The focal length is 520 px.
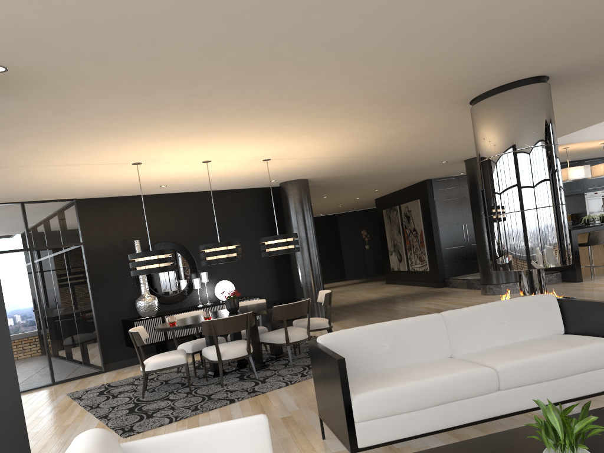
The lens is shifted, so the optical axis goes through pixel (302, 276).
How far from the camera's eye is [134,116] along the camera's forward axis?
4364 millimetres

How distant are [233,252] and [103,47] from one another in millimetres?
3689

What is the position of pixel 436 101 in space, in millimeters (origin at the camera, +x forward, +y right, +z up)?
(5391, 1395, 1808)

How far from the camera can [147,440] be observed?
2.10 metres

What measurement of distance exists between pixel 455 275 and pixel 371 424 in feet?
34.9

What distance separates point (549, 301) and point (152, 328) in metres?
5.83

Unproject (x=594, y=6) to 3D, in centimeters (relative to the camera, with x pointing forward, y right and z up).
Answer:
(349, 196, 181)

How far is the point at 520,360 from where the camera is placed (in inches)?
131

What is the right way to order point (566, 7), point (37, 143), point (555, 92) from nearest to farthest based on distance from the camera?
point (566, 7)
point (37, 143)
point (555, 92)

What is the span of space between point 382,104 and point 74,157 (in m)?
3.23

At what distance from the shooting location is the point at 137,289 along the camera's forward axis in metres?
8.50

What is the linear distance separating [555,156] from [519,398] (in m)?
2.81

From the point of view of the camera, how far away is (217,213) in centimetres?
937

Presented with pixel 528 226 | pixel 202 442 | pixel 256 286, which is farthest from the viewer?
pixel 256 286

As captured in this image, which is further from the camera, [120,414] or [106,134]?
[120,414]

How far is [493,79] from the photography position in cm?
487

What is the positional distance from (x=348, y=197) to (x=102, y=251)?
816cm

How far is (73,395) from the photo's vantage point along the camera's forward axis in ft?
22.0

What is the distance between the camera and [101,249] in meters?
8.22

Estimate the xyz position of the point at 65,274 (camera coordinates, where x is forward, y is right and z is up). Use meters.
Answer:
(7.90, -3.59, 0.03)

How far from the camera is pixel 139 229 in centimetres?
857

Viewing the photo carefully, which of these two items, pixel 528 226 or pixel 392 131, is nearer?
pixel 528 226

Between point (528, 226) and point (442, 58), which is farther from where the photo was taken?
point (528, 226)
